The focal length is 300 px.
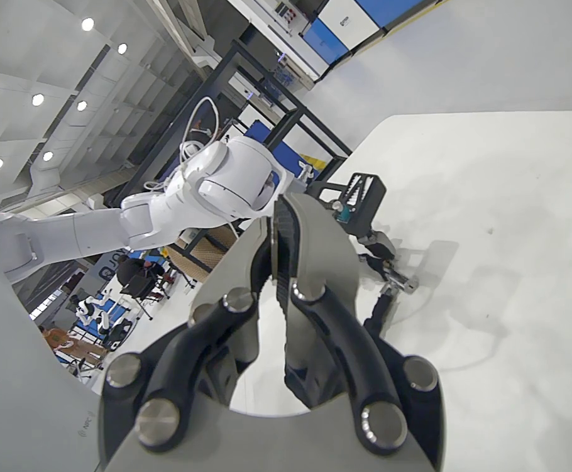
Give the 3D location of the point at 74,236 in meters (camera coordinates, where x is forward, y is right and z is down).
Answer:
(0.526, -0.384, 0.002)

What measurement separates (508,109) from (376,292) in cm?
165.9

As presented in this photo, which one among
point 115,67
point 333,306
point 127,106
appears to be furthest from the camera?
point 127,106

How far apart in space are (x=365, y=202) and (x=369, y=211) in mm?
12

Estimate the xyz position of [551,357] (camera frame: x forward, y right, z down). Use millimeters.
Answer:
(231, 210, 97)

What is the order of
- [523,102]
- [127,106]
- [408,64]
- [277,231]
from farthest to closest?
[127,106]
[408,64]
[523,102]
[277,231]

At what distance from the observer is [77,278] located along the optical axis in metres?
5.56

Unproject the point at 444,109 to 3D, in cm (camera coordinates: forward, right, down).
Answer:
(198.9, 108.1, -87.1)

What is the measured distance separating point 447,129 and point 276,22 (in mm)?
5447

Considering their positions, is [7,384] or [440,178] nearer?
[7,384]

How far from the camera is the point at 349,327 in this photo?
0.08 m

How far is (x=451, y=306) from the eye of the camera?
0.33 m

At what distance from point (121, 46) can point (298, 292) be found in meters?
7.09

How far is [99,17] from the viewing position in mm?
4398

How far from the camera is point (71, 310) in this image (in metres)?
5.36

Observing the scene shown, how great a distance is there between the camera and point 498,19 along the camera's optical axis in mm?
2095

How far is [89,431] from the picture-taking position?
0.41 metres

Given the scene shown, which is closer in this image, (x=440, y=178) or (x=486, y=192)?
(x=486, y=192)

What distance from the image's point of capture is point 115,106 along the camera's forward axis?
6.36 m

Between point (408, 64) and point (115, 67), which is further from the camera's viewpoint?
point (115, 67)

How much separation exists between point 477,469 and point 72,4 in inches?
233.76

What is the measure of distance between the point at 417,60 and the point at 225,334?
361.9cm

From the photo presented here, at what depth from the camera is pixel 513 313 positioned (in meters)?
0.27
